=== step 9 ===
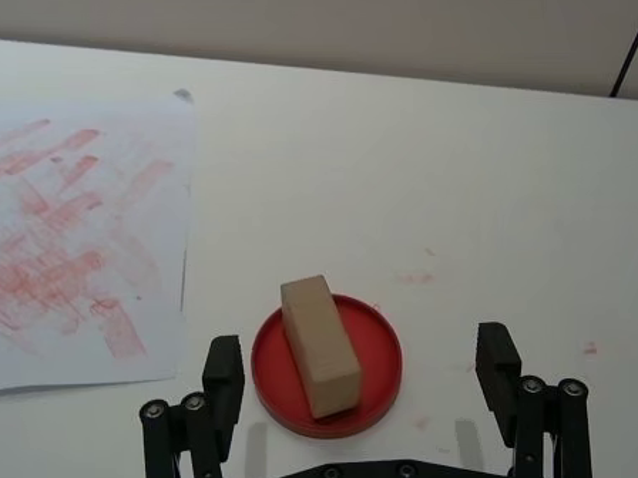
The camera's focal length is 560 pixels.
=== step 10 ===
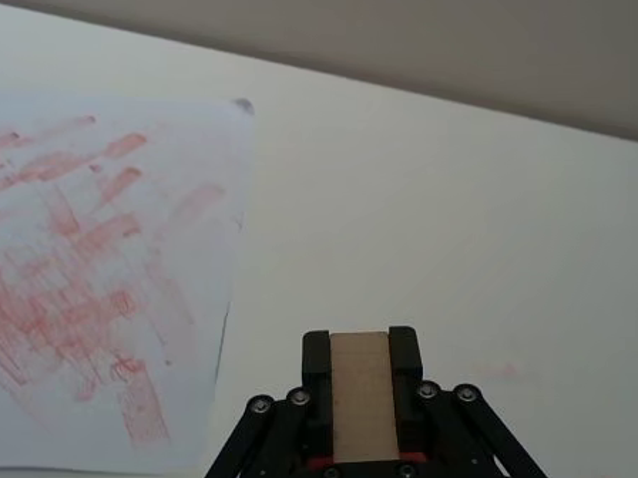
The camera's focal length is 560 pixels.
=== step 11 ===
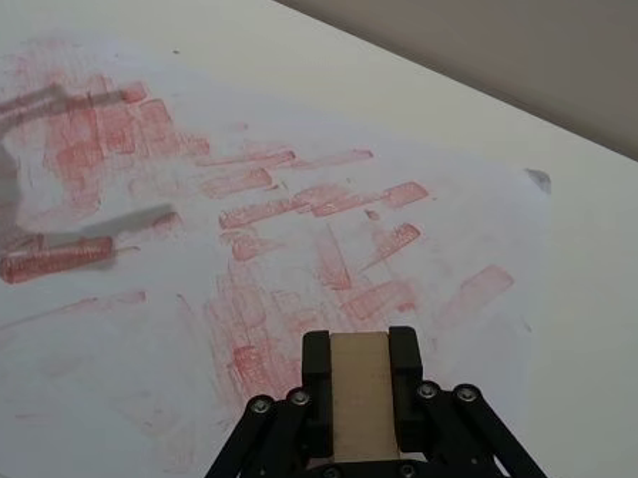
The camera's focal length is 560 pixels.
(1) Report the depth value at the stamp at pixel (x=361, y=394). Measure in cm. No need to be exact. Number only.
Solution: 15
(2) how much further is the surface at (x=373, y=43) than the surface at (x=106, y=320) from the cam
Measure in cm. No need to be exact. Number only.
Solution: 14
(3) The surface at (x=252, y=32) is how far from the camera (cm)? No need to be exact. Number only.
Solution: 32
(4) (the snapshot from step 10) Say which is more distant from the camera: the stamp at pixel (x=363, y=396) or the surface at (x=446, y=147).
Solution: surface at (x=446, y=147)
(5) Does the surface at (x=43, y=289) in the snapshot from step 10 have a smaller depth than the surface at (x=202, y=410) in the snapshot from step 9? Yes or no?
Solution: No
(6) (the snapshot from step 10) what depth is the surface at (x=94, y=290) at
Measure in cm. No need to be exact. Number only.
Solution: 24
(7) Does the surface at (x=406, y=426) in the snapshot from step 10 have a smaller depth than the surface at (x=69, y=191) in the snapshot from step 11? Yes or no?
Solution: Yes
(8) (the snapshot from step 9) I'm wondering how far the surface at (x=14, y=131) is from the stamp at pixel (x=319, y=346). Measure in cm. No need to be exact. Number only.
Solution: 24
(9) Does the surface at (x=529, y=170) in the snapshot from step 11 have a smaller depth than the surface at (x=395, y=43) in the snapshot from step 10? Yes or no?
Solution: Yes
